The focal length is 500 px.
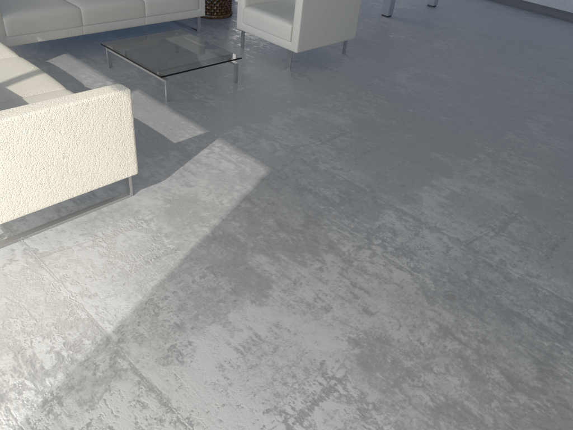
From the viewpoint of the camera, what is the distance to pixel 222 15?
5.19m

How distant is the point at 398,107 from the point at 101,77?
7.36 ft

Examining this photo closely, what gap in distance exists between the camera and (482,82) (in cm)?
443

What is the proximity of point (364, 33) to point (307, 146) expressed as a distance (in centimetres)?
273

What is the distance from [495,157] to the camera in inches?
129

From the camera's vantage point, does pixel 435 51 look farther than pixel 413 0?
No

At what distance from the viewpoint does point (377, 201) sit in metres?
2.72

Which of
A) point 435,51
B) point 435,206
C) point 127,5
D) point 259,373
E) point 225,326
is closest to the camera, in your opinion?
point 259,373

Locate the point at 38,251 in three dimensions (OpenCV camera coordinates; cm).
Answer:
(-107, 16, 214)

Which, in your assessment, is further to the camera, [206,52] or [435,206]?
[206,52]

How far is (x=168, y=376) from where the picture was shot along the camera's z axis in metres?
1.71

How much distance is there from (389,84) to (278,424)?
323 cm

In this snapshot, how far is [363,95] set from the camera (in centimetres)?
391

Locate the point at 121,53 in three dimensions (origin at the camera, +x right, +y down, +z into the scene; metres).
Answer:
(-1.20, -1.17, 3.60)

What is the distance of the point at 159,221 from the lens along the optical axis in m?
2.39

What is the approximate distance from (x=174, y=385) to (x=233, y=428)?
0.25 metres

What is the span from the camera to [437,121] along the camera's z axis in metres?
3.66

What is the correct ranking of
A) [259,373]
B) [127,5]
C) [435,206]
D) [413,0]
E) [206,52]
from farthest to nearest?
[413,0] > [127,5] > [206,52] > [435,206] > [259,373]

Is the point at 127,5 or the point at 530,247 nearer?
the point at 530,247

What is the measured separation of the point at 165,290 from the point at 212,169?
0.97 m

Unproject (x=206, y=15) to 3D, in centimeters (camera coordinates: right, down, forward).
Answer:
(-83, -206, 514)

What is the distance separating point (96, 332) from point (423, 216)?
1.70 m

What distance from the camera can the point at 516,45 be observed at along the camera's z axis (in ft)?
18.1
